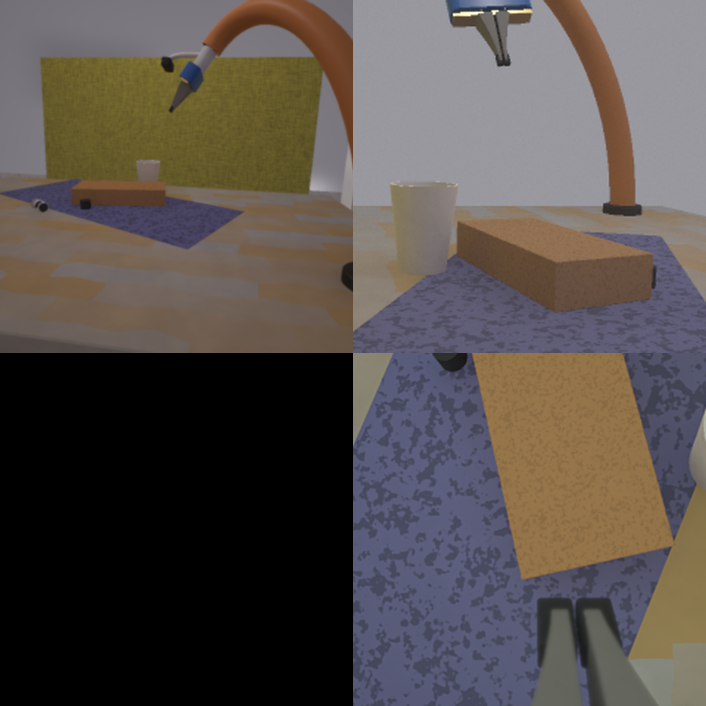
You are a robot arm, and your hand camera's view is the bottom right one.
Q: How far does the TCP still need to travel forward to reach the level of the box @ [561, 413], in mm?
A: 247 mm
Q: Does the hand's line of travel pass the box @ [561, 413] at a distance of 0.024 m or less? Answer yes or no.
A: yes
